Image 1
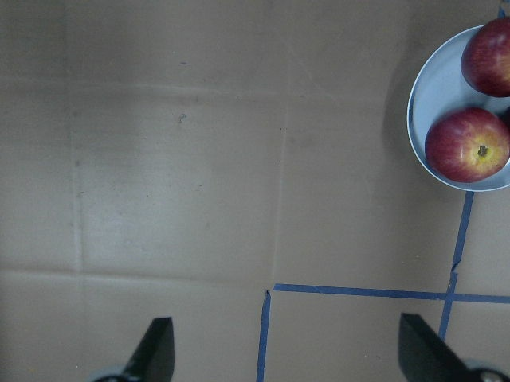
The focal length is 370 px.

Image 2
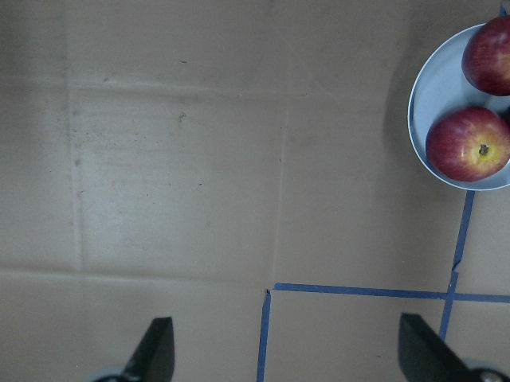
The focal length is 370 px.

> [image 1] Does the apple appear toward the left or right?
right
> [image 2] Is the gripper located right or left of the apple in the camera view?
left
